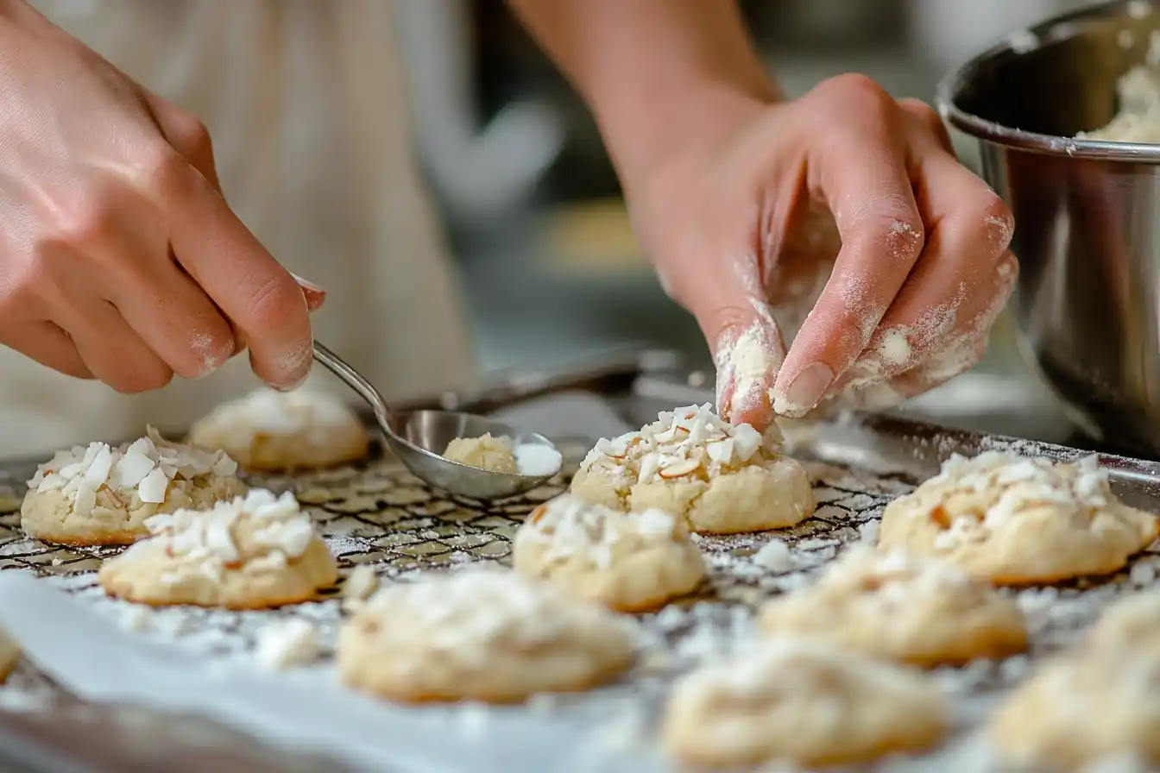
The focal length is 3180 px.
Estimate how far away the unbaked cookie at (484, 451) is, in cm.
83.4
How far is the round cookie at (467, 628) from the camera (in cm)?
68.8
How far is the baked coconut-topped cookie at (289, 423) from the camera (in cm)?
88.0
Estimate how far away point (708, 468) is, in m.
0.802
